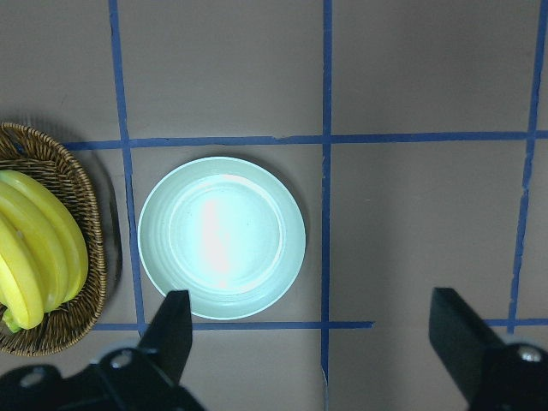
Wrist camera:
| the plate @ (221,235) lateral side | left |
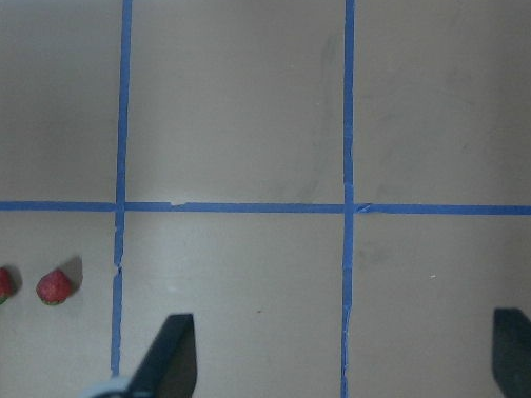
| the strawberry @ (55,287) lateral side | left |
